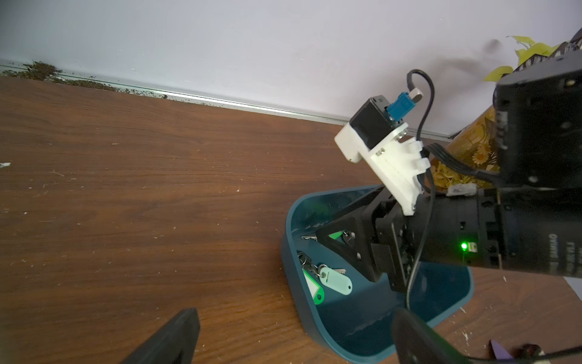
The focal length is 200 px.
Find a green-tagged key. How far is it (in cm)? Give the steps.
Position in the image: (332, 278)
Edges: (317, 271), (352, 289)
Size in the image = √((352 − 317)² + (289 − 271)²) = 39 px
Physical size ≈ 5.3 cm
Depth = focal length × physical size / size in the image = 200 × 5.3 / 39 = 27.2 cm
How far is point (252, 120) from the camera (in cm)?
38.4
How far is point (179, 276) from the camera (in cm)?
21.9
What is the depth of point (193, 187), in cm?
27.7
